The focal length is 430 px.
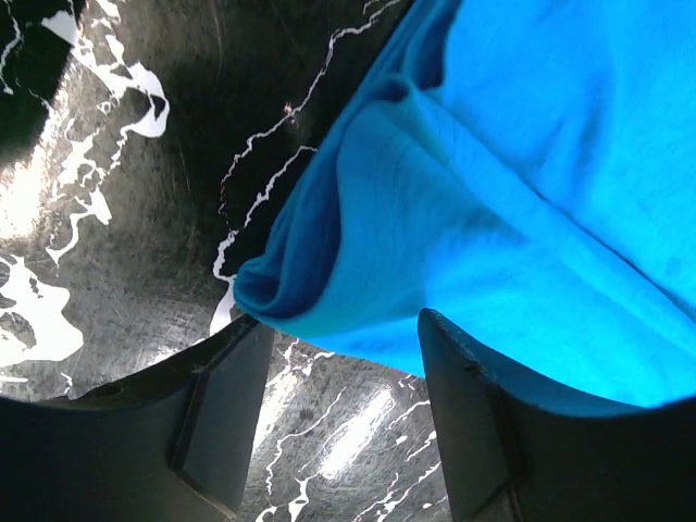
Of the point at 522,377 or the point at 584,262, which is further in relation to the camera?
the point at 584,262

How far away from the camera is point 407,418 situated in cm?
21.4

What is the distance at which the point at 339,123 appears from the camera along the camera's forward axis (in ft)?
0.391

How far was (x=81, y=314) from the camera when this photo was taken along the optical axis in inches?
5.13

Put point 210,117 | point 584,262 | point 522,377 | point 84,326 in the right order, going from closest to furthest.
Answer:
point 522,377 → point 210,117 → point 84,326 → point 584,262

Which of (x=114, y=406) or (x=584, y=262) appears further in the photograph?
(x=584, y=262)

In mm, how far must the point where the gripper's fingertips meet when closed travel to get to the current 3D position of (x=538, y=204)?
80

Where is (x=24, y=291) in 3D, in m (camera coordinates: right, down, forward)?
(-0.094, 0.008, 0.121)

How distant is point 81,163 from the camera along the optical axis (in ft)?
0.351

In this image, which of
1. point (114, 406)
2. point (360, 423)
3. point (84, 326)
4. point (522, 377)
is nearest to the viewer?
point (114, 406)

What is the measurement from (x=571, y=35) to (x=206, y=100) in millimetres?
107

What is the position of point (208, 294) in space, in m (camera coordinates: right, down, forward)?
(-0.047, 0.010, 0.140)

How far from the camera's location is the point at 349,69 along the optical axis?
114 mm

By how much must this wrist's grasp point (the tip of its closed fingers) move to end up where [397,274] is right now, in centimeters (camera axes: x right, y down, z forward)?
(1.8, -1.6, -0.3)

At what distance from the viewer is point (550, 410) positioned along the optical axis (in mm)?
65

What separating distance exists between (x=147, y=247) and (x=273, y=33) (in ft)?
0.228

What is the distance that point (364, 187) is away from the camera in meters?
0.127

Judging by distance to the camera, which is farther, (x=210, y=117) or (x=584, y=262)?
(x=584, y=262)

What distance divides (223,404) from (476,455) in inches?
2.24

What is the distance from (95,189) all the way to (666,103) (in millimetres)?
186

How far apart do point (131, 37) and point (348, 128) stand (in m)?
0.056

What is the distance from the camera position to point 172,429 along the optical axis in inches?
2.74

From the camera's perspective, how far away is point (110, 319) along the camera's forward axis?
0.440ft

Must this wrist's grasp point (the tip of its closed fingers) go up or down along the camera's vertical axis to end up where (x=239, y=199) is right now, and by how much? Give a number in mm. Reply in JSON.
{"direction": "up", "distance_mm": 39}

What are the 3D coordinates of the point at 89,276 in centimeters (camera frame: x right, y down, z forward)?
(-7.7, 0.3, 12.4)

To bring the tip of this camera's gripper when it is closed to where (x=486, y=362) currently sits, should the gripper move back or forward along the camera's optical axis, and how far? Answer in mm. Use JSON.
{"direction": "back", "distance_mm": 52}

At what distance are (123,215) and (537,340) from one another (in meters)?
0.181
